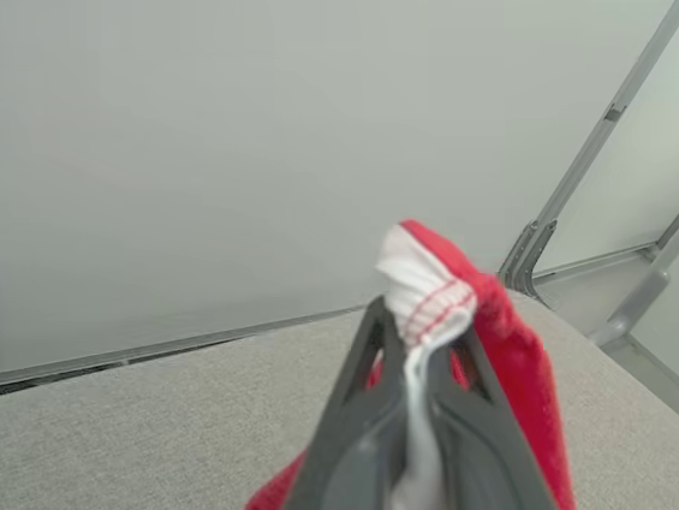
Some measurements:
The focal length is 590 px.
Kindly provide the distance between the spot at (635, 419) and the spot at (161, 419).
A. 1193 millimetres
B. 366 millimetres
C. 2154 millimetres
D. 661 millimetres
B.
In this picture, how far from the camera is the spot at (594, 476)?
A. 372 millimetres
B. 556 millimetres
A.
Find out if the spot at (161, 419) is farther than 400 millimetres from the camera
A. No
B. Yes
A.
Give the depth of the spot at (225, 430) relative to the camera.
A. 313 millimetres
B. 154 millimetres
A.
